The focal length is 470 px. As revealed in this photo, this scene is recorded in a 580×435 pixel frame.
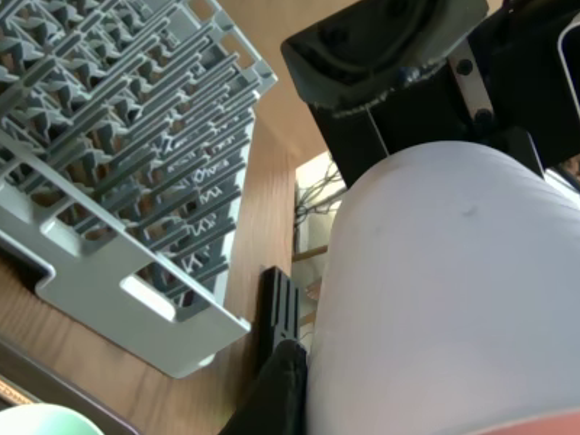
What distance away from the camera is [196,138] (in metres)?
0.61

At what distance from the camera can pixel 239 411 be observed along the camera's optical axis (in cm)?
6.7

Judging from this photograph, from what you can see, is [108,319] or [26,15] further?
[26,15]

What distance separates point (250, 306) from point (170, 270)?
0.840ft

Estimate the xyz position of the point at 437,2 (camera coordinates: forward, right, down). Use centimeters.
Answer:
(12.2, 3.9, -5.8)

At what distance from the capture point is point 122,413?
0.39m

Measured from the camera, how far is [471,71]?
0.546ft

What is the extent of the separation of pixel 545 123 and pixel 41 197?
0.31 m

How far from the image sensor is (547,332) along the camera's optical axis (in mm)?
50

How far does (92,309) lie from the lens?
0.38 m

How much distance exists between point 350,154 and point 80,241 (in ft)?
0.81

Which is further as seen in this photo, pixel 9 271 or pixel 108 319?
pixel 108 319

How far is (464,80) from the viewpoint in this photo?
16.8 centimetres

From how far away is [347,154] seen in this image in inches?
6.95

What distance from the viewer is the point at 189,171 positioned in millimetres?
556

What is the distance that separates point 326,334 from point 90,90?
0.50 meters

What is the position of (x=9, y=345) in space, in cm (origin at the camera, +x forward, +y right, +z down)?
(32.6, -18.9, 8.6)

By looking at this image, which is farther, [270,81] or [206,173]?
[270,81]

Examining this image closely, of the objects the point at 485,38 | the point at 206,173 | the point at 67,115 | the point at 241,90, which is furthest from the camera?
the point at 241,90

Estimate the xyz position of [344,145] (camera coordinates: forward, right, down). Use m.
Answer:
(0.176, 0.021, -0.027)

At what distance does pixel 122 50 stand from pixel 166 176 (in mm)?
169

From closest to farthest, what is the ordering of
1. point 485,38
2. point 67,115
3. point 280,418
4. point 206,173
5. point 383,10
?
point 280,418 → point 383,10 → point 485,38 → point 67,115 → point 206,173

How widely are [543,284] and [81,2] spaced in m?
0.63
